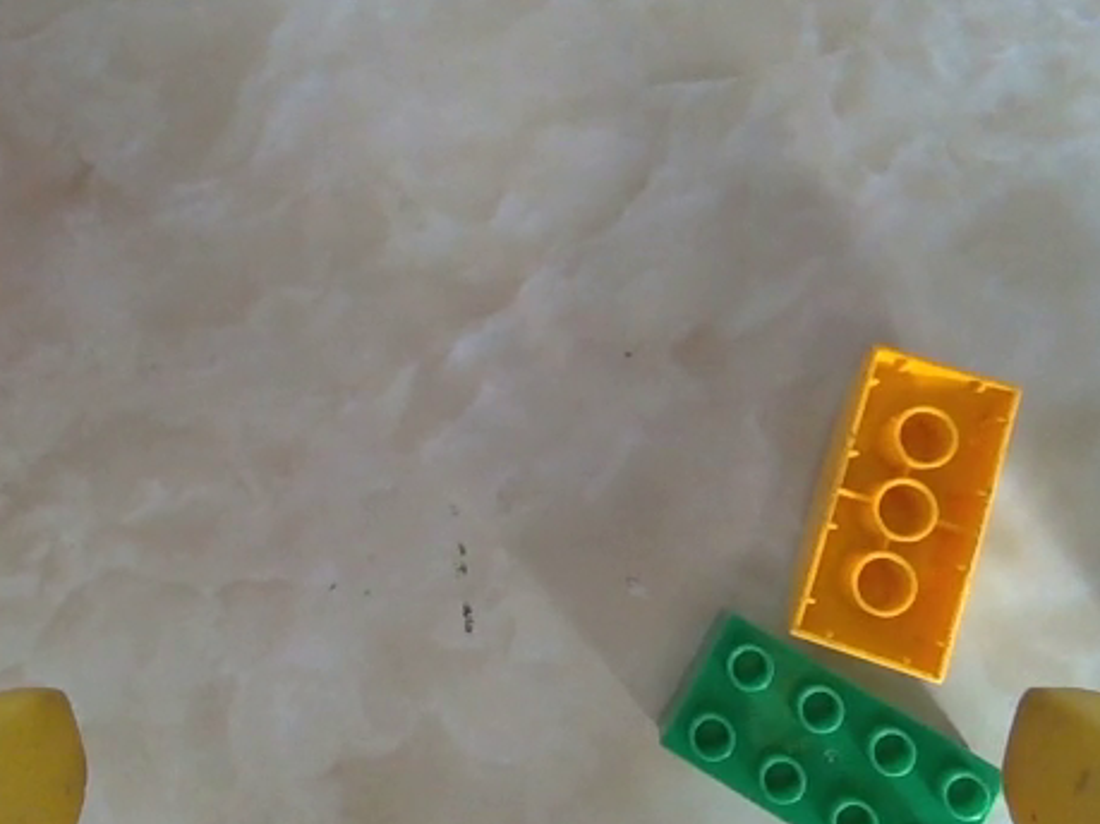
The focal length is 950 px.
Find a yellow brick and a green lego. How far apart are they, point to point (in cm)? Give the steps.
Yellow brick: pixel (914, 465), depth ≈ 19.8 cm
Green lego: pixel (887, 791), depth ≈ 19.0 cm
Gap across the image ≈ 6.6 cm
Depth gap = 19.8 - 19.0 = 0.8 cm
Straight-line distance = √(gap across the image² + depth gap²) = √(6.6² + 0.8²) = 6.6 cm
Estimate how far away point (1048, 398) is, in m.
0.219
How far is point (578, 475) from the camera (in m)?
0.225
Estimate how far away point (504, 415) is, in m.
0.229
